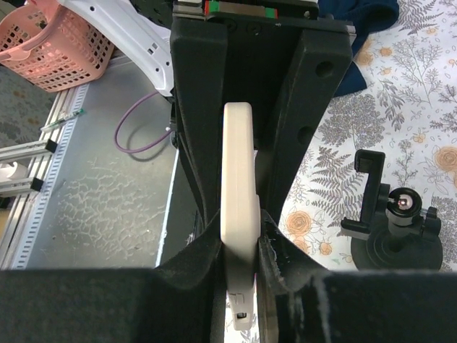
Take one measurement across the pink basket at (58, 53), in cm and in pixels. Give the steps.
True span ≈ 32.4 cm
Opposite edges: (1, 21), (103, 73)
Span in the image = sqrt((103 - 1)^2 + (73 - 21)^2) = 114 px
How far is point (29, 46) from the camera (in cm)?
72.7
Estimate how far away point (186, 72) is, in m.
0.13
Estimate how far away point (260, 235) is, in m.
0.11
